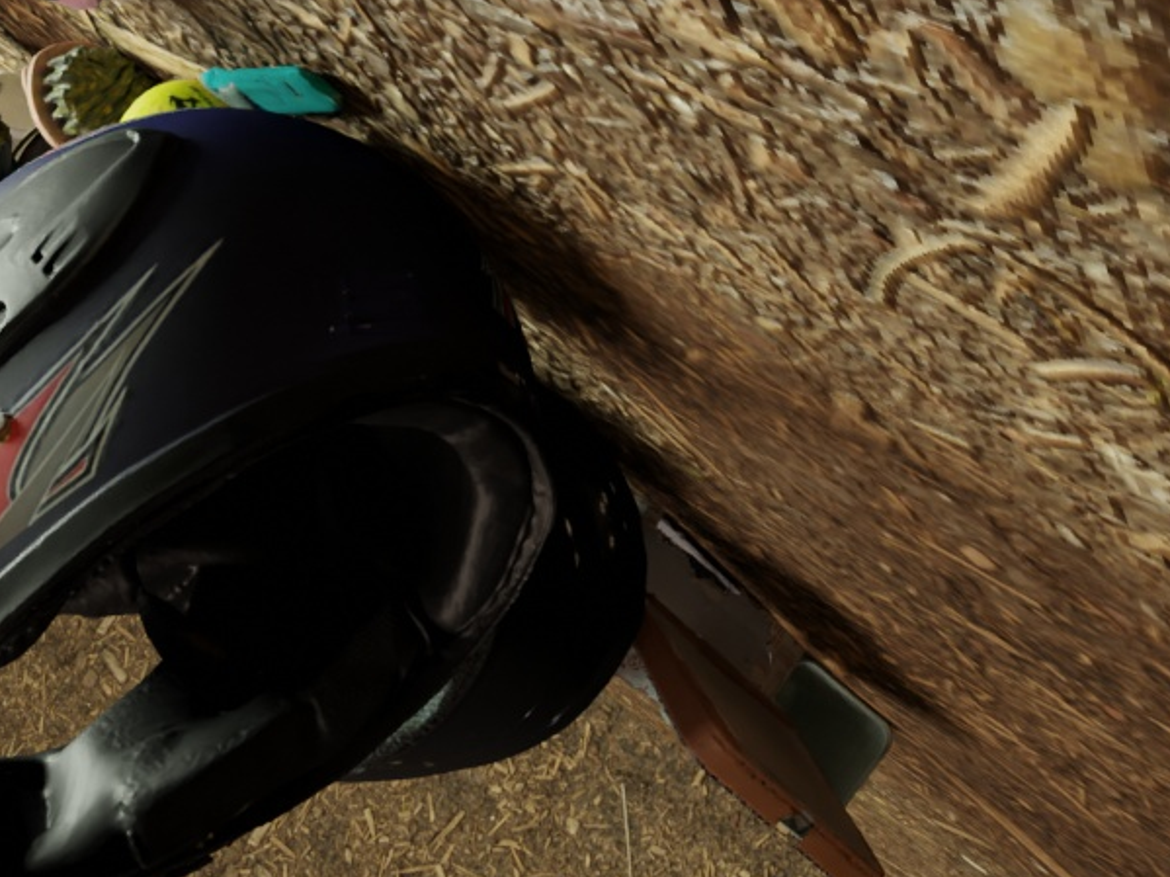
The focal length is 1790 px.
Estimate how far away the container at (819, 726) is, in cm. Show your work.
Edges: (639, 673), (801, 838)
Real size ≈ 14.7 cm
Size in pixels = sqrt((801 - 639)^2 + (838 - 673)^2) = 231 px
Distance from the camera = focal length * real size / size in pixels = 1790 * 14.7 / 231 = 113.9 cm
